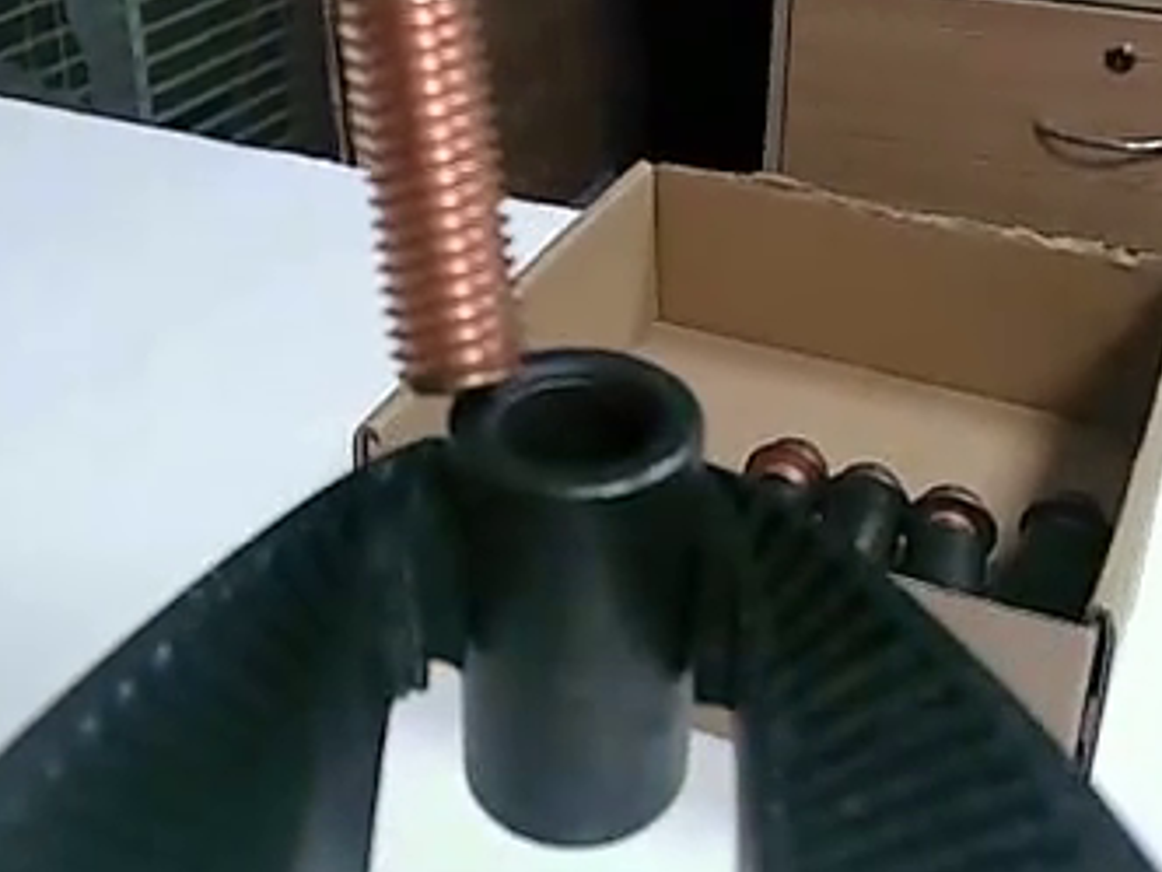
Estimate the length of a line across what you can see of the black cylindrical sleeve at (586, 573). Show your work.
Physical size ~ 4.5 cm
Endpoints: (576, 351), (600, 844)
Apparent size = sqrt((600 - 576)**2 + (844 - 351)**2) = 494 px
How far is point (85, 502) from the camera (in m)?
0.386
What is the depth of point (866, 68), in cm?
123.4
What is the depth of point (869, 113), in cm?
125.1
